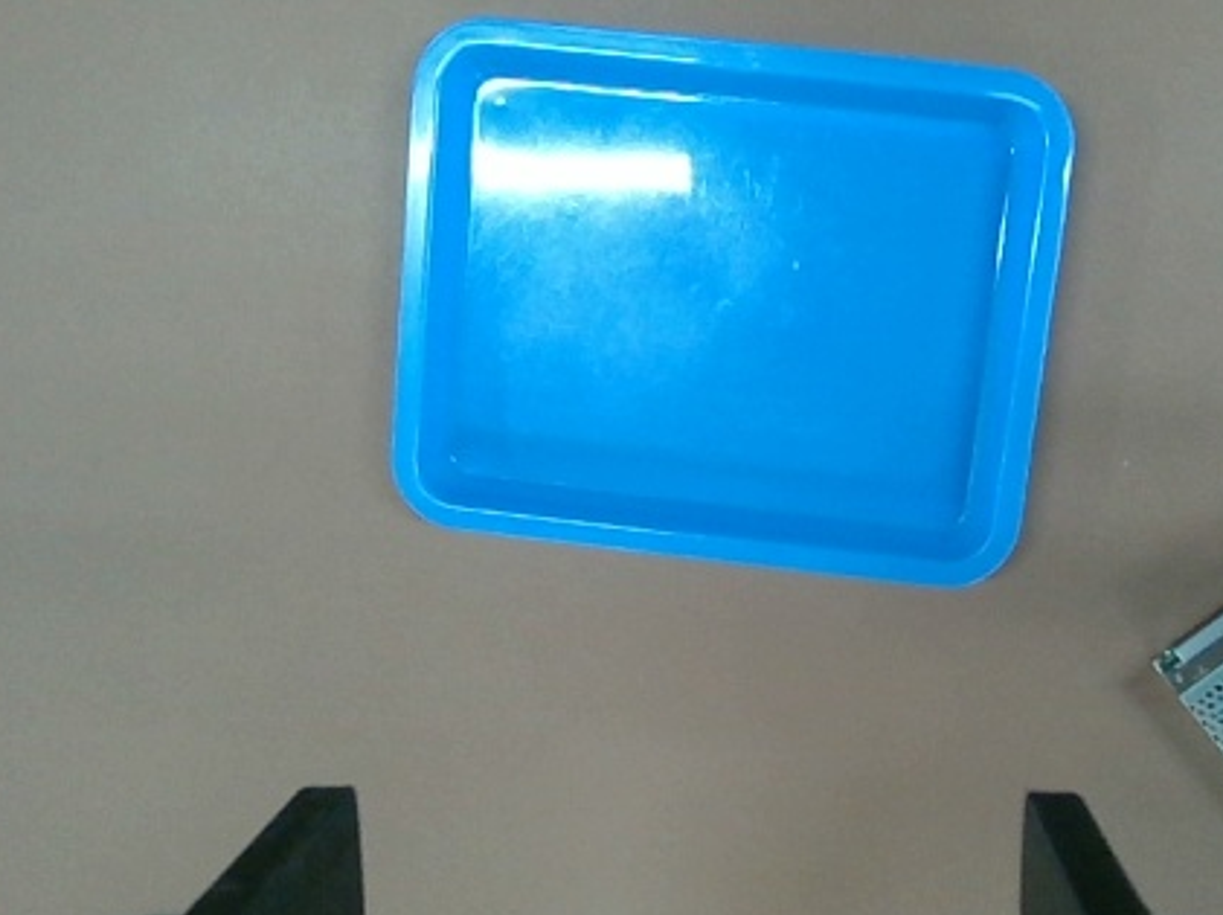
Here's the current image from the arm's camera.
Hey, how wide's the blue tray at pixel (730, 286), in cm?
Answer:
Approximately 33.3 cm.
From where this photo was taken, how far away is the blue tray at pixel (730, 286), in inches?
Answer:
Approximately 23.7 in.
